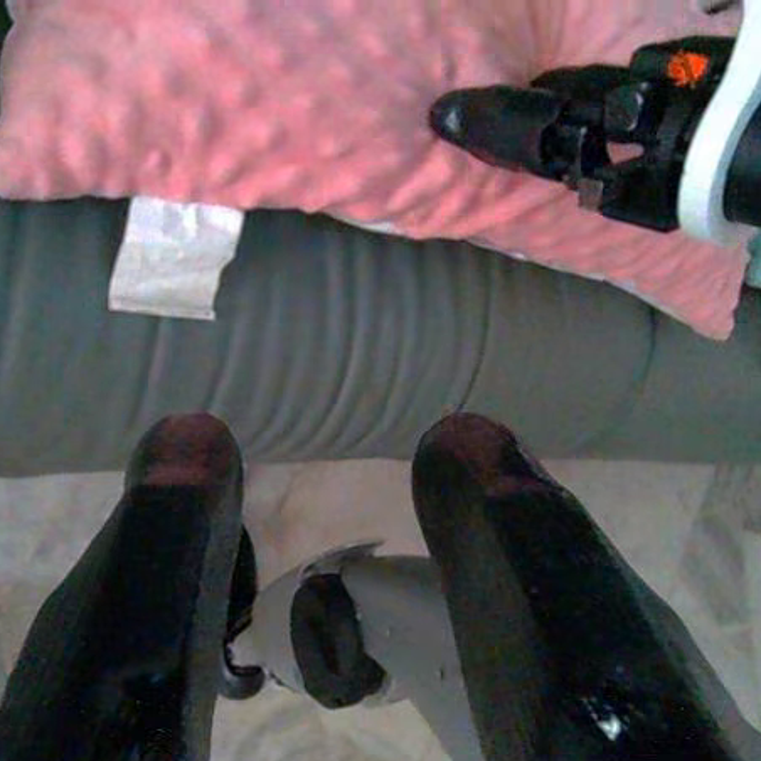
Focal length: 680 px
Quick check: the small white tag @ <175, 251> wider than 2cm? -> yes
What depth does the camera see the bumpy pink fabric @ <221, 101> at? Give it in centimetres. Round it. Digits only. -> 24
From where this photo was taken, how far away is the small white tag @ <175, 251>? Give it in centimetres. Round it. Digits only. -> 27
